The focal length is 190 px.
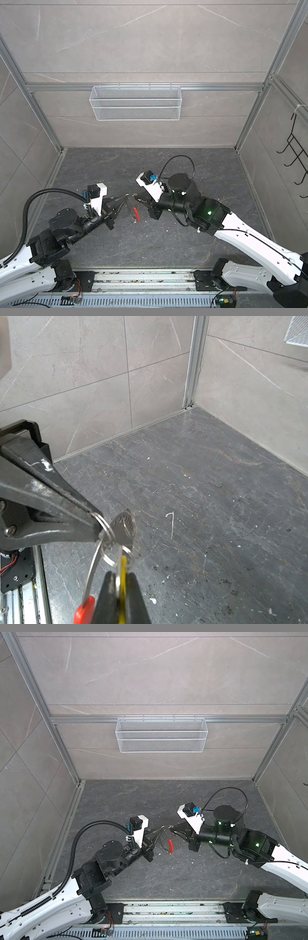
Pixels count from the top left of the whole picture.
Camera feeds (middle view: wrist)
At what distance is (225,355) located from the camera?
69.5 cm

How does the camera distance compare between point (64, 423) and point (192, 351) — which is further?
point (192, 351)

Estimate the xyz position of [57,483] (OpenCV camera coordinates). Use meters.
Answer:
(-0.060, 0.008, 0.109)

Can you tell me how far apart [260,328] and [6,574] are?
873 millimetres

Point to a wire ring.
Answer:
(110,529)

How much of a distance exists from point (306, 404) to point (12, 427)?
0.661 metres

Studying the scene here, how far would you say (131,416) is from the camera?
77.7 centimetres

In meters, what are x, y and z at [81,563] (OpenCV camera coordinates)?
(-0.166, 0.198, 0.400)

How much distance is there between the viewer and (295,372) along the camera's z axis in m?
0.555

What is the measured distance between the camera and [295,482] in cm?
57.3

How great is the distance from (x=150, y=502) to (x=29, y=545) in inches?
15.91

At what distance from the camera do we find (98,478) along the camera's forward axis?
56.9 cm

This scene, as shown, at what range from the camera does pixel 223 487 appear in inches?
21.82

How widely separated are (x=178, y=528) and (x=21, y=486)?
413 millimetres

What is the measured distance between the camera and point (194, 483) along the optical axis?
562 mm

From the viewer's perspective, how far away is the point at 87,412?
26.13 inches

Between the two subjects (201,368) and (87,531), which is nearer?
(87,531)
